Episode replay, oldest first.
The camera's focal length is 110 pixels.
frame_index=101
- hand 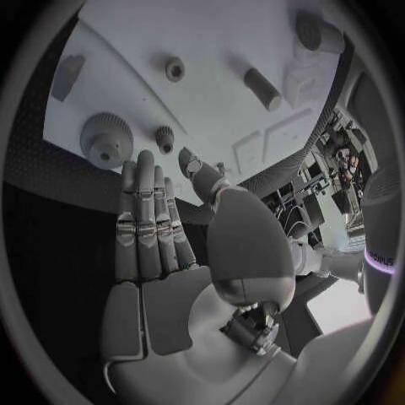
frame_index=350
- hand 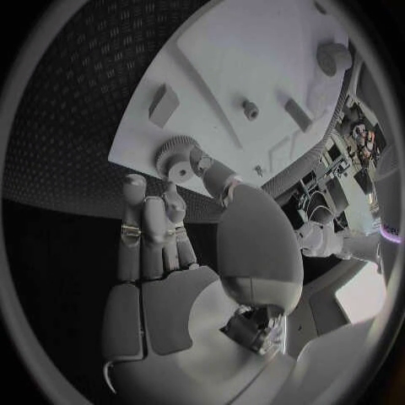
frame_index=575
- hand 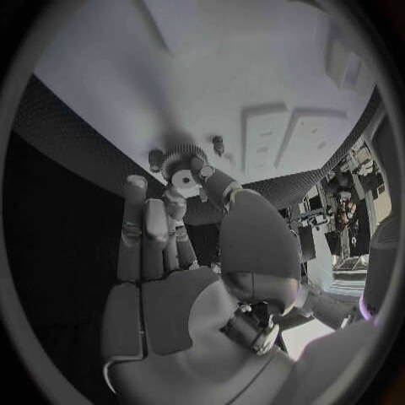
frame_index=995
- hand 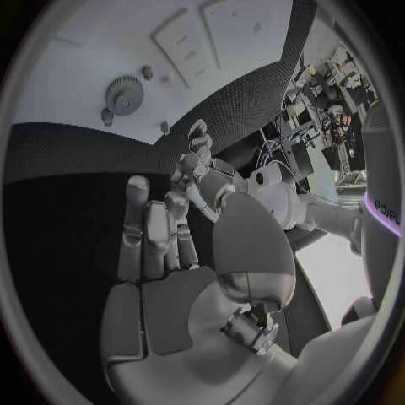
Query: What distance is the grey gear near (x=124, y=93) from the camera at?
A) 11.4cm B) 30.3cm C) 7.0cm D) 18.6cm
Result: A
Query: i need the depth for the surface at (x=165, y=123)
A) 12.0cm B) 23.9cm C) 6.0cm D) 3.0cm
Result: B
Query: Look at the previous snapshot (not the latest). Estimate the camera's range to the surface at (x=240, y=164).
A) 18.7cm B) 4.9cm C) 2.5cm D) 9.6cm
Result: A
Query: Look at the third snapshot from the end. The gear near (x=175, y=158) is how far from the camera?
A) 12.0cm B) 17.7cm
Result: A
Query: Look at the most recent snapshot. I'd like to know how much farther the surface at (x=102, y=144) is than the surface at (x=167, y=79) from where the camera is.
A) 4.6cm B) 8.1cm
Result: A
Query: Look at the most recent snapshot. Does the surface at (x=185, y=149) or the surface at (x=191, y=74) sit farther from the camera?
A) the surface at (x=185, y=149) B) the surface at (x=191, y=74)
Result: A
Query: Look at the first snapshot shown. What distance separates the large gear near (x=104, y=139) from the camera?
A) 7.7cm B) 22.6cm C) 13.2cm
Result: A
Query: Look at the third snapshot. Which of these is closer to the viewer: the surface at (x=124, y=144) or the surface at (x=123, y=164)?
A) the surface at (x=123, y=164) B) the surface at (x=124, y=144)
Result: B
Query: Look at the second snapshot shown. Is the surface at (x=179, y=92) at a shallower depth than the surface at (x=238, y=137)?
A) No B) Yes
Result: B
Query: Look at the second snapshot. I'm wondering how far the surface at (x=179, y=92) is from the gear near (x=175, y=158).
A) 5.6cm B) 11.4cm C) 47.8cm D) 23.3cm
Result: A
